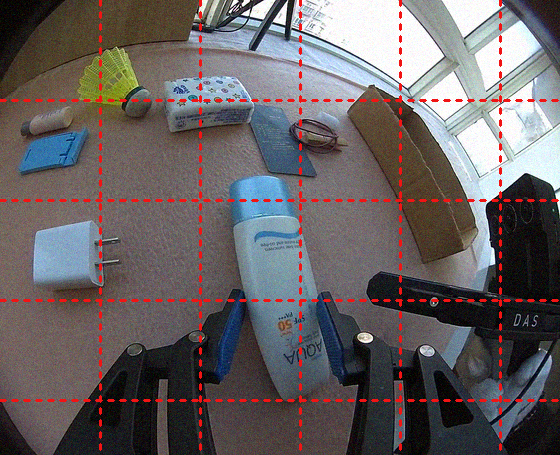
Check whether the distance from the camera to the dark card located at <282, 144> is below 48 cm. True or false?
true

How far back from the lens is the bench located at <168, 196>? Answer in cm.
approx. 13.1 cm

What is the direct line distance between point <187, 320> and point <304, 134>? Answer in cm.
approx. 20.7 cm

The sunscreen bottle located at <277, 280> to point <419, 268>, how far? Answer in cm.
approx. 21.1 cm

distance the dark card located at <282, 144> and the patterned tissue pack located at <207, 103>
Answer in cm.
approx. 8.2 cm

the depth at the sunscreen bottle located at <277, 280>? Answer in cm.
approx. 11.4 cm

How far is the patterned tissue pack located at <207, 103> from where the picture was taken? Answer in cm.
approx. 13.9 cm

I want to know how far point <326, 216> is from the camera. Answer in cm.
approx. 18.5 cm

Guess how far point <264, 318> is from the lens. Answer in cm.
approx. 11.0 cm

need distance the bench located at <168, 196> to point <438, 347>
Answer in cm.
approx. 34.6 cm

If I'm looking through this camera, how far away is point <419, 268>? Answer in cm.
approx. 22.9 cm

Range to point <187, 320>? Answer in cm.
approx. 11.2 cm

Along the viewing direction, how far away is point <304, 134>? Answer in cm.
approx. 21.4 cm

